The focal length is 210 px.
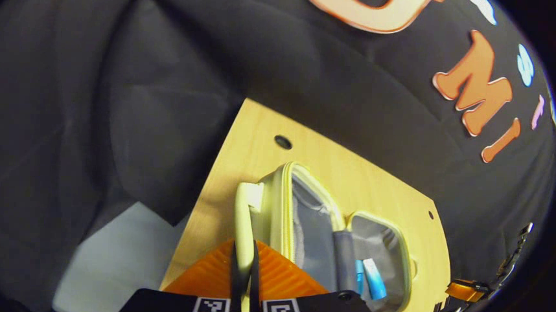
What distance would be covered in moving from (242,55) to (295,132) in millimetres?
304

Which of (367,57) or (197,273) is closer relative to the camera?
(197,273)

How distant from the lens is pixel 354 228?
42.8 cm

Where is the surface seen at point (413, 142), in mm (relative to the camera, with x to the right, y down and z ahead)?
(509, -56, 655)

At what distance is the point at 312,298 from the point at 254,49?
57.6 cm

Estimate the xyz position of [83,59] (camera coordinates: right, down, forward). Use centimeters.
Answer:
(-43.7, -26.3, 26.7)

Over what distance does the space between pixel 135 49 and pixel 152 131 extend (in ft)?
1.105

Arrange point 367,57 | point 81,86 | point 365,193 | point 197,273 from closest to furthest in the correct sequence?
point 197,273 → point 81,86 → point 367,57 → point 365,193

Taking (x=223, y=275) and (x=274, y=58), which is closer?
(x=223, y=275)

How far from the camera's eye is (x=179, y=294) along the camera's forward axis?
0.204 ft

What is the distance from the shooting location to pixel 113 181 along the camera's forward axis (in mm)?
714

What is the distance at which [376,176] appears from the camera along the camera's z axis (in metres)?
0.736

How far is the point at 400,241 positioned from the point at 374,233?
88 mm

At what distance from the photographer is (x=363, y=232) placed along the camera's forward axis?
1.445 feet

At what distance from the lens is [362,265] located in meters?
0.374

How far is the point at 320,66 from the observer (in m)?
0.506

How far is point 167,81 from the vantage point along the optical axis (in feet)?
1.790
